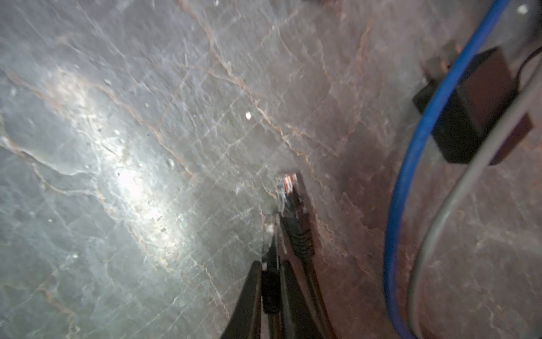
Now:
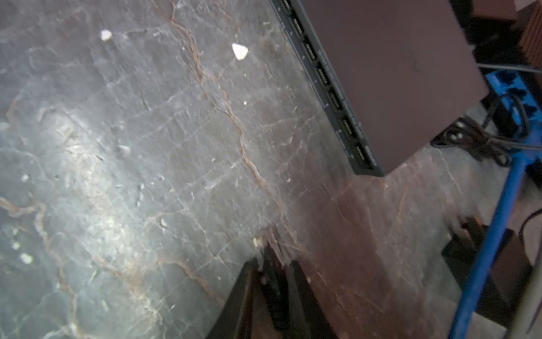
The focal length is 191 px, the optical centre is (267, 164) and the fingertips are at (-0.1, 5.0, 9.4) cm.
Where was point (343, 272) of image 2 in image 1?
[290, 110]
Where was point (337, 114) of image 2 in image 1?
out of view
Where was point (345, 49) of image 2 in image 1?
out of view
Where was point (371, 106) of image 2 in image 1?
out of view
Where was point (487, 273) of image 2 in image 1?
[452, 87]
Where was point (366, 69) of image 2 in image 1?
out of view
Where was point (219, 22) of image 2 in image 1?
out of view
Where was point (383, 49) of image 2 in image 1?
out of view
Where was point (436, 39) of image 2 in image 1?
out of view
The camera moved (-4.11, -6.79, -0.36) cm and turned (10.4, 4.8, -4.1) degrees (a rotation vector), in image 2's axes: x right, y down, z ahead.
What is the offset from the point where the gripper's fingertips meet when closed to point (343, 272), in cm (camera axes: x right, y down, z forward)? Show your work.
In image 1: (290, 110)
Lens distortion: small
Corrected for the turn = (290, 110) rotated by (-10.4, -4.8, 4.1) degrees = (276, 147)
Shift in y = 147 - 272 = -125 px
Pixels from centre = 147 - 164 = -17 px
Depth = (focal length * move down - pixels from centre * move ahead) / shift = (191 * (-6.79) - (-17) * (-0.36)) / (-125) = (-1296.89 - 6.12) / (-125) = -1303.01 / (-125) = 10.4 cm
Right of the camera ~ 4.2 cm
Down from the camera ~ 5.5 cm
Offset = (right, down, depth) - fingertips = (4.2, 5.5, 10.4) - (-0.1, 5.0, 9.4) = (4.3, 0.5, 1.0) cm
Between the fingers? maybe
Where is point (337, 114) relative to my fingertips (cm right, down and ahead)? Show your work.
In image 1: out of view, so can't triangulate
Depth by eye ~ 10.8 cm
Right of the camera ~ 4.0 cm
Down from the camera ~ -2.6 cm
Offset = (right, down, depth) - fingertips = (4.0, -2.6, 10.8) - (-0.1, 5.0, 9.4) = (4.1, -7.6, 1.4) cm
Between the fingers? no
